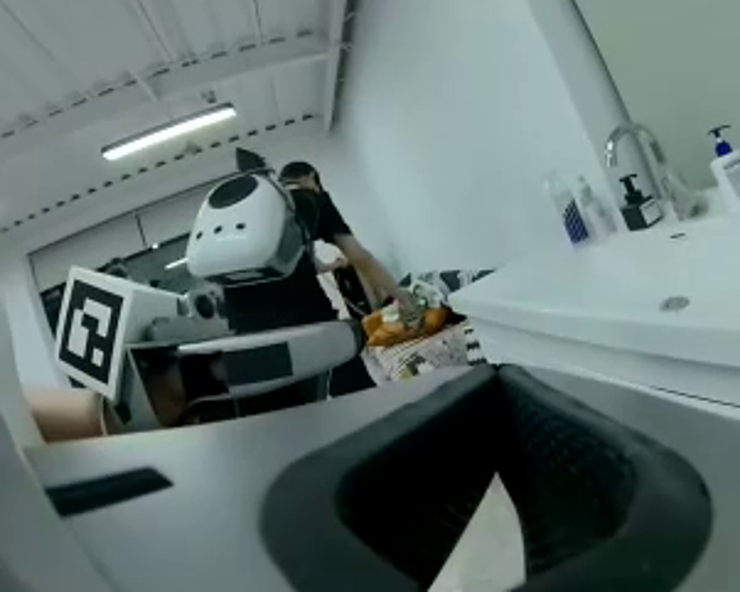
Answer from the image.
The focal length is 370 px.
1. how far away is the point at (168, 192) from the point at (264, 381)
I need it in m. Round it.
The distance is about 4.8 m.
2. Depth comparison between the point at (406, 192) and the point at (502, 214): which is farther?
The point at (406, 192) sits farther back.
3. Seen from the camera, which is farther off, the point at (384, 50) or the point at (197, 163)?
The point at (197, 163) is further.
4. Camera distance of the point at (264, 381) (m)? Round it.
Looks like 0.2 m.
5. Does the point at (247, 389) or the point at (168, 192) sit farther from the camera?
My answer is the point at (168, 192).
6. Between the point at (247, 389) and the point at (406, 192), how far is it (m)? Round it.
Just about 2.6 m.
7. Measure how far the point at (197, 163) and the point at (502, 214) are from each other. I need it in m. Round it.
Looks like 3.9 m.
